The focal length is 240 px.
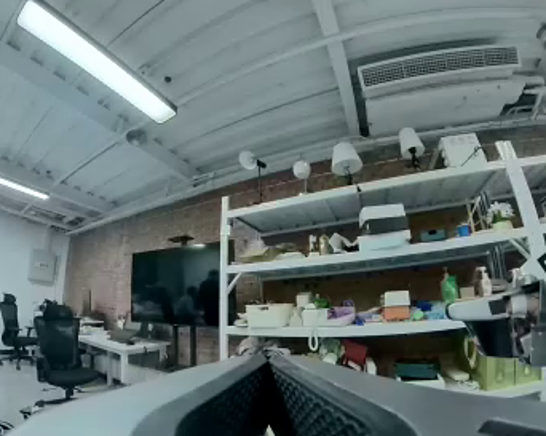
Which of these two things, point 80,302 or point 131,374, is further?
point 80,302

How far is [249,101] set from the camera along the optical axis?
209.9cm

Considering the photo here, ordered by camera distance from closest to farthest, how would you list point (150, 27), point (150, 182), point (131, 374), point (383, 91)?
point (150, 27), point (383, 91), point (131, 374), point (150, 182)

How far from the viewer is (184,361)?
2296mm

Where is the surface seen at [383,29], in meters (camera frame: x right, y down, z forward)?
(0.679, -1.178, 1.222)

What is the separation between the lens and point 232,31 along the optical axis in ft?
4.73

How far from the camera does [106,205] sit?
12.281ft

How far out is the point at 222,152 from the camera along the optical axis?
283.2 centimetres

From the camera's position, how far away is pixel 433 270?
1677 millimetres

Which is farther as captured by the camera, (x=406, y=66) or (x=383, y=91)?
(x=383, y=91)

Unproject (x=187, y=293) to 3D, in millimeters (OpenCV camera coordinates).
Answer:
(-744, 647, 1961)

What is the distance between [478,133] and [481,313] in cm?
241.6

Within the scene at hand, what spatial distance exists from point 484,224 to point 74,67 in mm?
3502

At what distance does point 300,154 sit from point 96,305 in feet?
12.56

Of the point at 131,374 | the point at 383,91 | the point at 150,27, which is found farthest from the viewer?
the point at 131,374

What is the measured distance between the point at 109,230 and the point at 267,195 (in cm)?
295.5

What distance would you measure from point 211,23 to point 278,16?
0.45 metres

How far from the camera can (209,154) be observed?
2.84m

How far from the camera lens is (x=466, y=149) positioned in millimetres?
1336

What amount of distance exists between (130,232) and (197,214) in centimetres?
135.8

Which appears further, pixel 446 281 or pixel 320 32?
pixel 320 32

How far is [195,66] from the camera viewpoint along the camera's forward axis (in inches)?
66.45

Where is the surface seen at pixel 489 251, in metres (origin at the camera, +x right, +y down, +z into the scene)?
(1.695, 0.232, 1.503)
